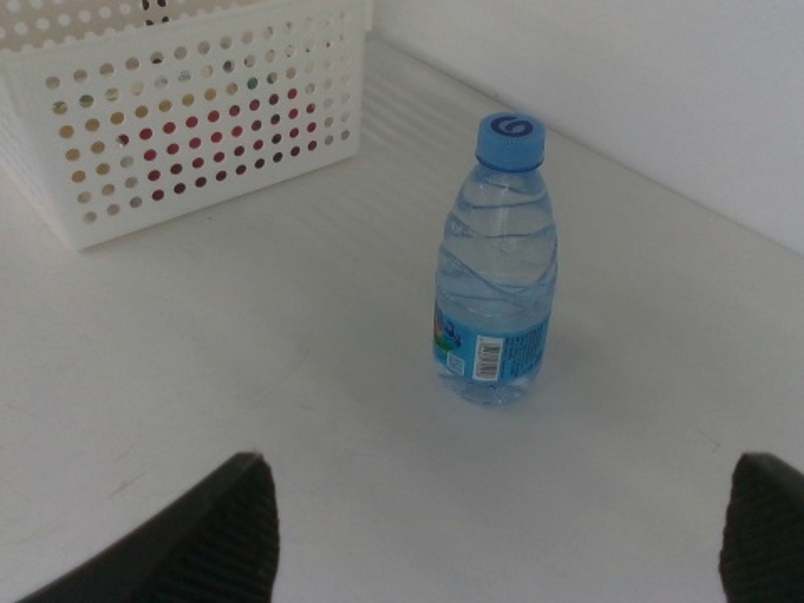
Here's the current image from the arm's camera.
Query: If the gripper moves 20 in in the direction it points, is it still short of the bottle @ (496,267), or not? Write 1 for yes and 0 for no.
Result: 0
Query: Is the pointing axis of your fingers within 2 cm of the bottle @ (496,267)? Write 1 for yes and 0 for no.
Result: 0
